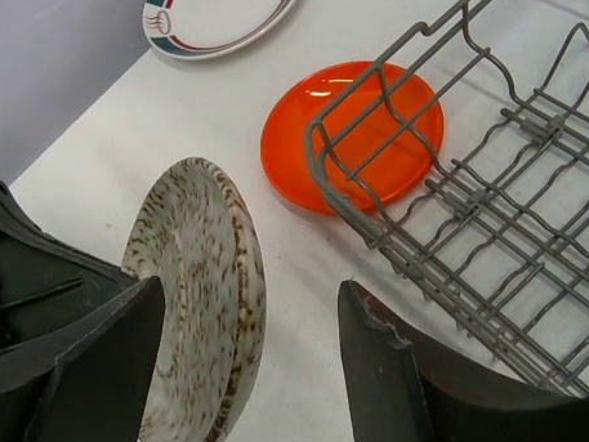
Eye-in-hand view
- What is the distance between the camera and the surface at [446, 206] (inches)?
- 15.4 inches
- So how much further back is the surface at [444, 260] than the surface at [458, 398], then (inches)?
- 12.1 inches
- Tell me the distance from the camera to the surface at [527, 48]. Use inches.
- 17.1 inches
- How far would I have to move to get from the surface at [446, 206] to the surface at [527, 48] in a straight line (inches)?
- 6.3 inches
